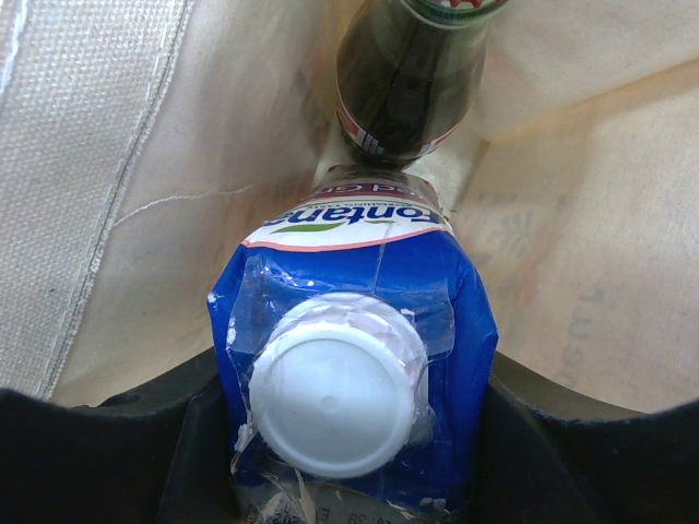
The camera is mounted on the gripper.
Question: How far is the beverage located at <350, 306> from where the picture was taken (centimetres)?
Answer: 7.6 centimetres.

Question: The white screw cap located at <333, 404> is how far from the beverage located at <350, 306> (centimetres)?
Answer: Close to 1.7 centimetres.

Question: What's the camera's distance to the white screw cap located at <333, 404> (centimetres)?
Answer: Around 7.1 centimetres.

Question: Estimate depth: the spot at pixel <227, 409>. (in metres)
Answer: I'd say 0.084 metres.

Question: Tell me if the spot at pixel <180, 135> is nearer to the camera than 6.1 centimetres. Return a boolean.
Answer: False

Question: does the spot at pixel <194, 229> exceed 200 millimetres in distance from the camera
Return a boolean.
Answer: False

